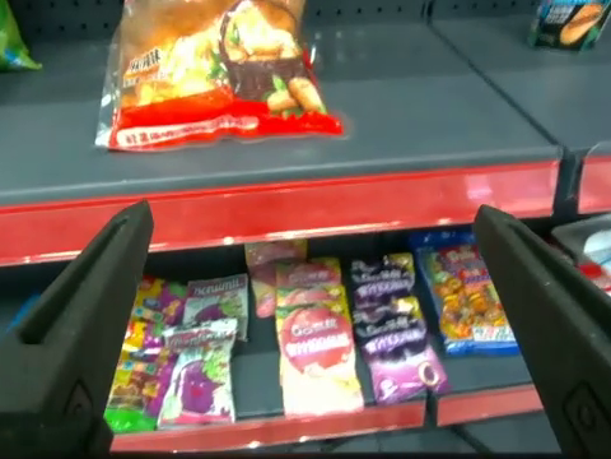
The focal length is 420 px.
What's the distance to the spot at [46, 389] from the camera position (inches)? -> Depth: 2.7 in.
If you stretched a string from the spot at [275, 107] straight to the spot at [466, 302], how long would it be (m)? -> They're about 0.486 m apart.
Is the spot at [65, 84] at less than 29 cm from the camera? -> No
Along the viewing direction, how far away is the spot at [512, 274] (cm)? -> It's about 11.1 cm away.
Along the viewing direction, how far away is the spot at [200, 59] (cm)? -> 29.9 cm.
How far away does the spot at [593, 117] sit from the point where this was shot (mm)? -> Looks like 349 mm.
